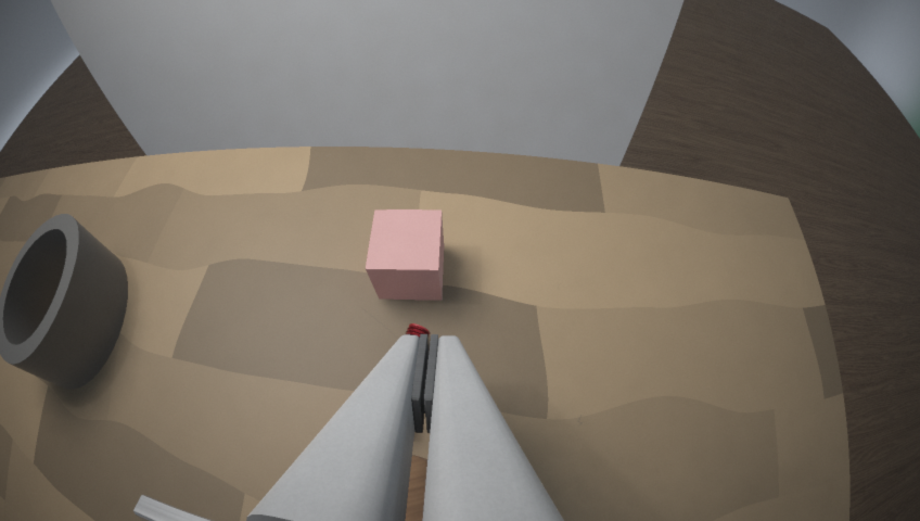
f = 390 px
What left/right and up/down correction puts the roll of tape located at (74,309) dead ahead of the jaws? Answer in a sentence. Jog 19.1 cm to the left and 0.1 cm up.
How much should the hand move in the plane at right angles to the fingers to point right at the block? Reply in plain English. 1.2 cm to the left and 1.4 cm up to line up with the block.
Before approaching point (507,170), how far must I move horizontally and vertically to be lined up? Reply in plain English. Needs 3.6 cm to the right and 3.0 cm up to point at point (507,170).
Is point (137,314) left or right of the gripper, and by how much? Tell me briefly. About 17.9 cm to the left, I think.
Point (540,365) within 3 cm of the fingers' ends? No.
How far must you still advance to be level with the block? Tell me briefly. About 4.3 cm, forward only.
how far is the roll of tape in front of gripper along the direction its pointing
Answer in a sentence. It's 0.6 cm.
